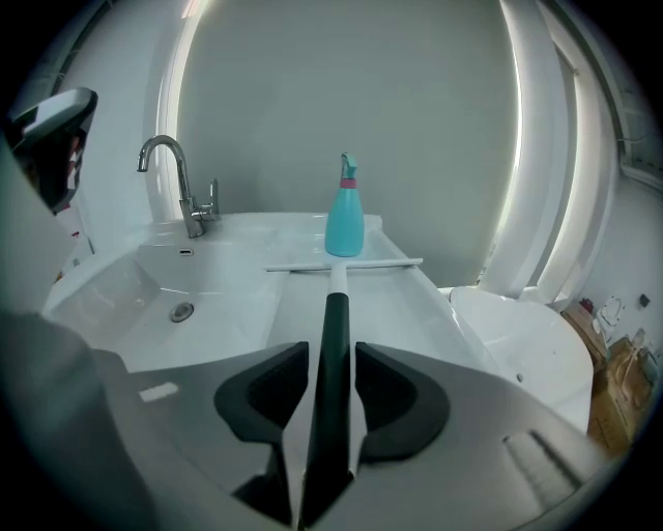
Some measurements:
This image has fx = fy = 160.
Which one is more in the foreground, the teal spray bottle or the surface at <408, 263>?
the surface at <408, 263>

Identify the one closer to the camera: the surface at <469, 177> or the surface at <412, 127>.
the surface at <412, 127>

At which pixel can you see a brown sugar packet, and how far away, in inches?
brown sugar packet not visible

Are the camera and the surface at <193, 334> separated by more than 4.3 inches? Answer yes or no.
yes

